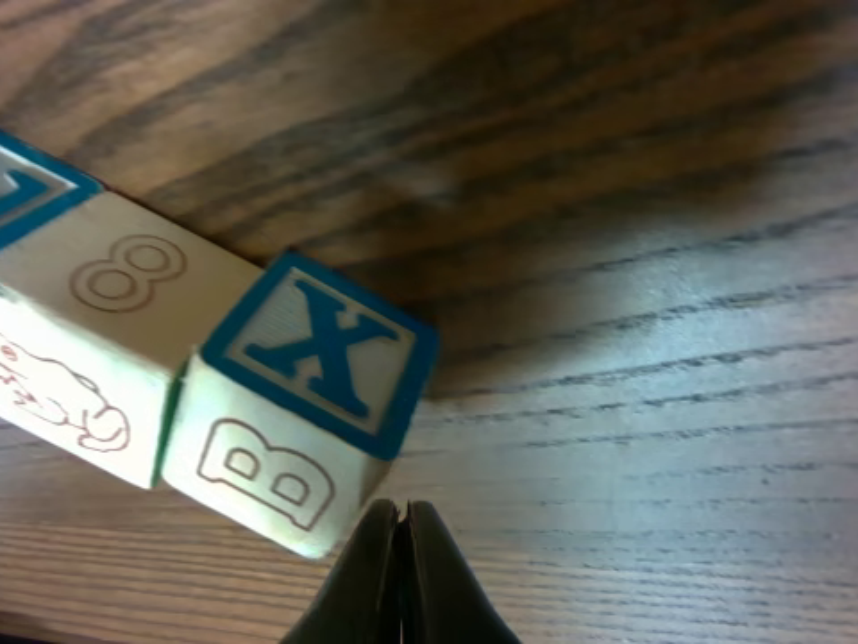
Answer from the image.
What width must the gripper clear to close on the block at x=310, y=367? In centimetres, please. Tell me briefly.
The block at x=310, y=367 is roughly 2.9 centimetres across.

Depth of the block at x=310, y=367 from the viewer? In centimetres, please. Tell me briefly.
The block at x=310, y=367 is at a depth of 8.1 centimetres.

